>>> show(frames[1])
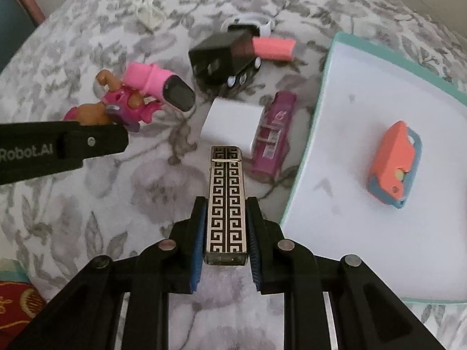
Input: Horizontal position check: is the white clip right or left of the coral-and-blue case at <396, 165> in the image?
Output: Left
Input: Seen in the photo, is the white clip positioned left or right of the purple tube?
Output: Left
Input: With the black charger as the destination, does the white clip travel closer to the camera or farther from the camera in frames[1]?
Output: Closer
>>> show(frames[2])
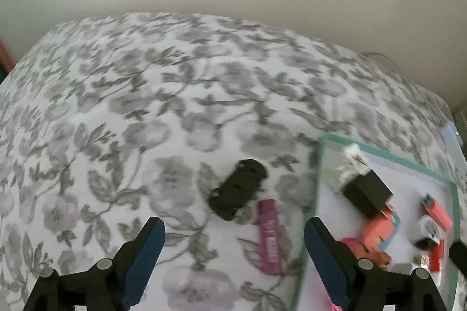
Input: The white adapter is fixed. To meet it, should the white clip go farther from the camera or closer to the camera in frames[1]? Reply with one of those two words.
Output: Closer
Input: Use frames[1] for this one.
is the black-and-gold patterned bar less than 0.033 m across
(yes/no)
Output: Yes
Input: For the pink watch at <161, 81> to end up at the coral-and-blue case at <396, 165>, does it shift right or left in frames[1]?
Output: Right
